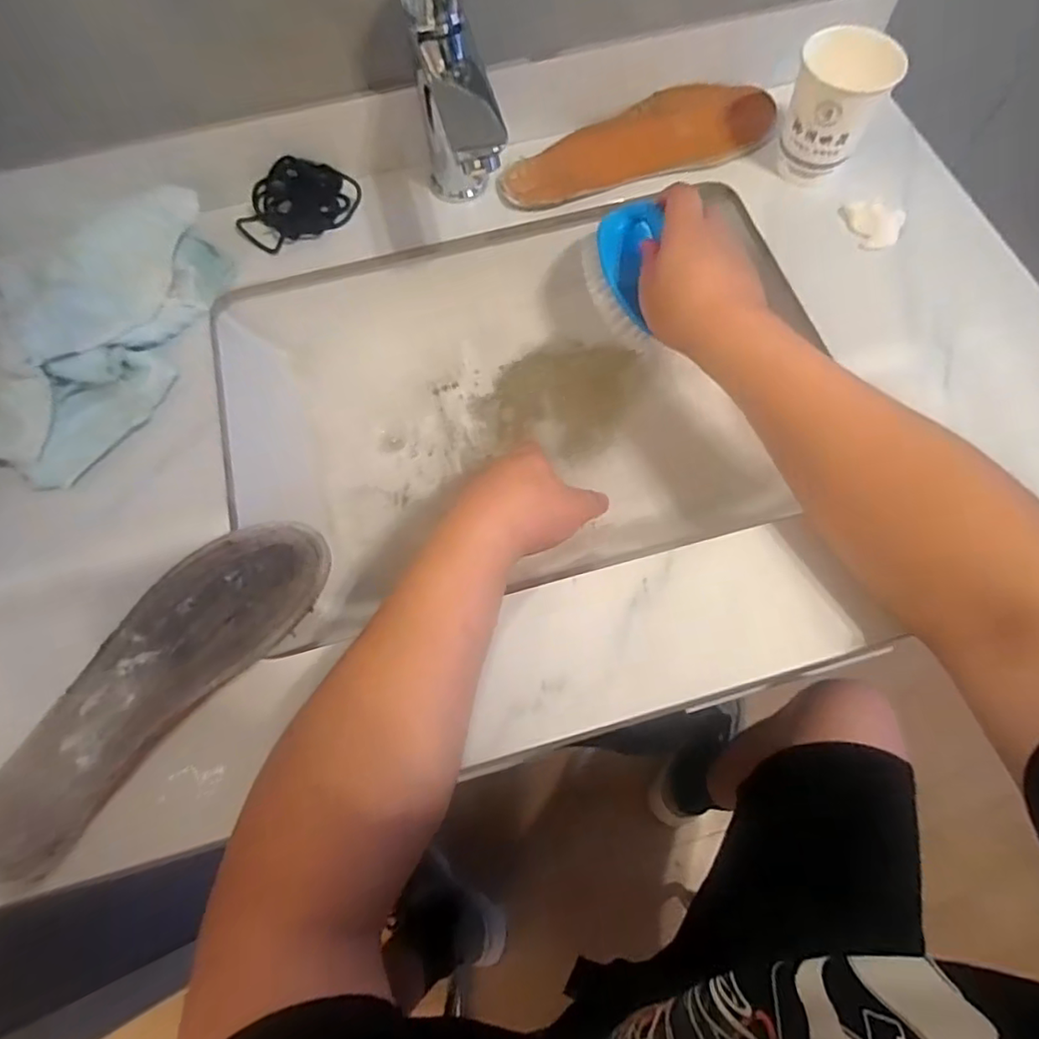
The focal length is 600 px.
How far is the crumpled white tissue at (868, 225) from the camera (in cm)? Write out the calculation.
Endpoints: (840, 216), (906, 216)
Physical size ≈ 5.3 cm
Size in pixels = 906 - 840 = 66 px
Distance = focal length × physical size / size in pixels = 600 × 5.3 / 66 = 48.2 cm
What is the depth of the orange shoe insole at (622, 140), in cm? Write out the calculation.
Endpoints: (499, 177), (775, 104)
Physical size ≈ 24.6 cm
Size in pixels = √((775 - 499)² + (177 - 104)²) = 285 px
Distance = focal length × physical size / size in pixels = 600 × 24.6 / 285 = 51.8 cm
